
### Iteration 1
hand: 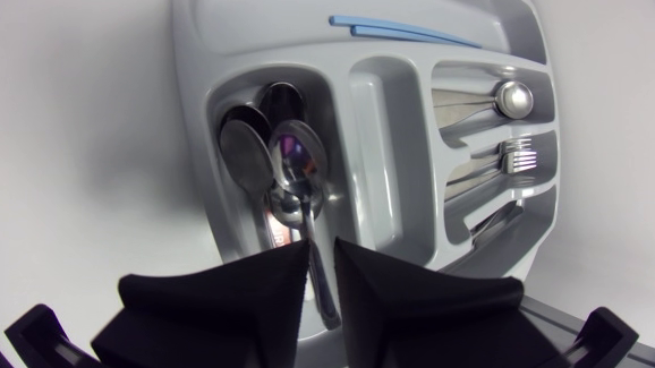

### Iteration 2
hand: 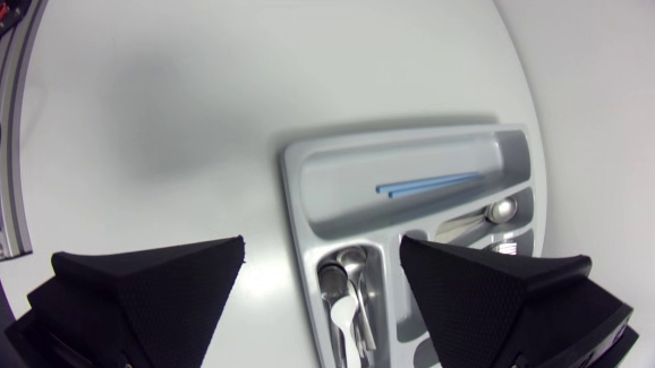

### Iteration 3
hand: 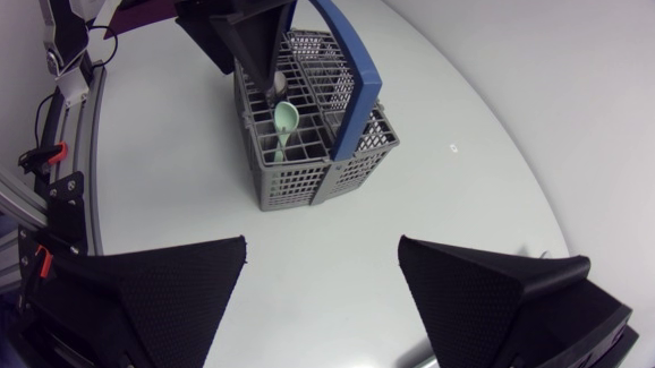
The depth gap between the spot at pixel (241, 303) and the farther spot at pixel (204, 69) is fourteen centimetres.
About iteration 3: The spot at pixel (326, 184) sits twenty-eight centimetres from the camera.
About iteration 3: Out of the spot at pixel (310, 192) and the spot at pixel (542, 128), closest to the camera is the spot at pixel (310, 192).
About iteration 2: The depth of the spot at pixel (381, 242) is twenty-one centimetres.
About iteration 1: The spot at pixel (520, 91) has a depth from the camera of twenty-two centimetres.
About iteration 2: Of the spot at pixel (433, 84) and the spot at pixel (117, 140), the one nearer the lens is the spot at pixel (117, 140).
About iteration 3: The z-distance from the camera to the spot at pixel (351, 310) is twenty-nine centimetres.
